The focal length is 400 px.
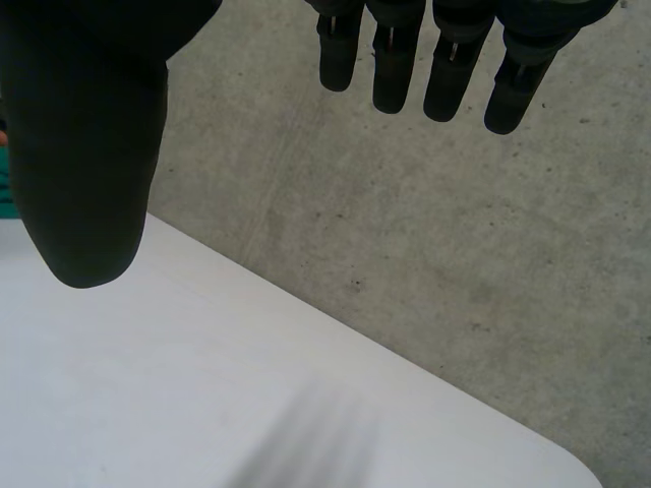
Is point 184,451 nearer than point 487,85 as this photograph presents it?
Yes

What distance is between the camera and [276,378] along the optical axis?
1.534 feet

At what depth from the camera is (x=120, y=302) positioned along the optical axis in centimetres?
47.7

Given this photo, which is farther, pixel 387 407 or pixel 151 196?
pixel 151 196

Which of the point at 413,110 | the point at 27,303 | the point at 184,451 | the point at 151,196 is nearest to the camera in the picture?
the point at 184,451

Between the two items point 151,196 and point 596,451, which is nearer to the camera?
point 596,451

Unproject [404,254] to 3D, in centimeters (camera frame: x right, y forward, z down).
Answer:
(13.5, 65.8, 2.3)

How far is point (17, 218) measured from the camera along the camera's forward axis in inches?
21.72

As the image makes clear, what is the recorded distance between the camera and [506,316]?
620 mm

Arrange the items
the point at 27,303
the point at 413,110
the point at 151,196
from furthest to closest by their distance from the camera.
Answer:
the point at 151,196, the point at 413,110, the point at 27,303

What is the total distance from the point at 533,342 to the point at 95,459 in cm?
58.7

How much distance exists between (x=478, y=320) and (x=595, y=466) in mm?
275

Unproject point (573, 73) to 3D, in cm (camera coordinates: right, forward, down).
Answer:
(35.1, 55.5, -23.4)

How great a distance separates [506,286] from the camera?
61.5cm

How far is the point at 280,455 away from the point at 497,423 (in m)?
0.390

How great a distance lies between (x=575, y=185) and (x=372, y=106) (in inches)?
12.67

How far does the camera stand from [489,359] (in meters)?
0.635

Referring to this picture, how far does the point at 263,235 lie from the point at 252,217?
0.131 ft

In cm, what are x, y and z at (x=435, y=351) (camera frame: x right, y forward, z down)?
(18.8, 66.1, 18.3)

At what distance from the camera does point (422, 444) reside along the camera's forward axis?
466 mm

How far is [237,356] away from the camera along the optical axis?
1.562 ft

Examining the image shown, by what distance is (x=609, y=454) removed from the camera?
0.595 metres

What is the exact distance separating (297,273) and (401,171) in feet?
0.836
